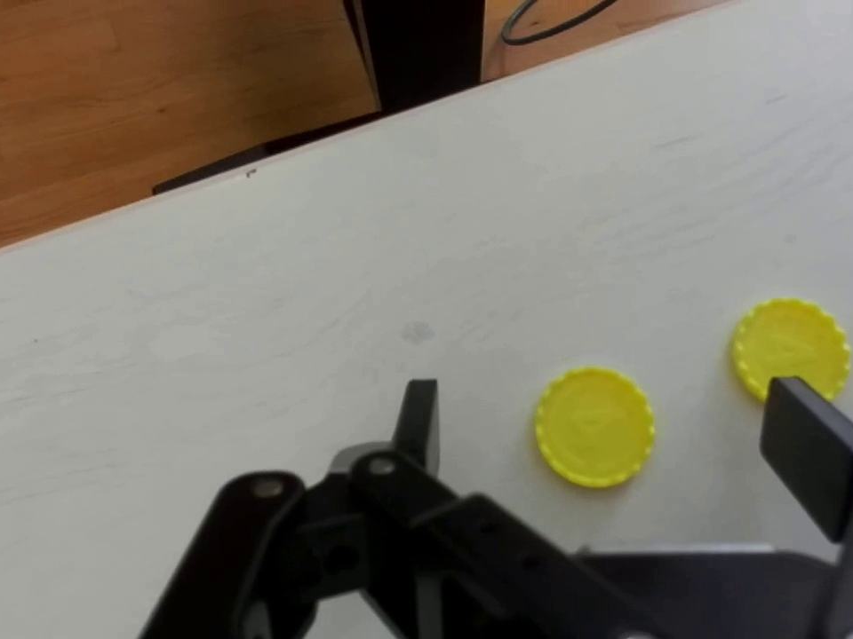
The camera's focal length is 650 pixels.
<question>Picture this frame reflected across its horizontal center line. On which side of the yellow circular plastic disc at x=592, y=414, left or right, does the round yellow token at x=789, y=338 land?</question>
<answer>Right</answer>
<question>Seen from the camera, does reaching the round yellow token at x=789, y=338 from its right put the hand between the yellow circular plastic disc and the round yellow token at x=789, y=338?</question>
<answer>No</answer>
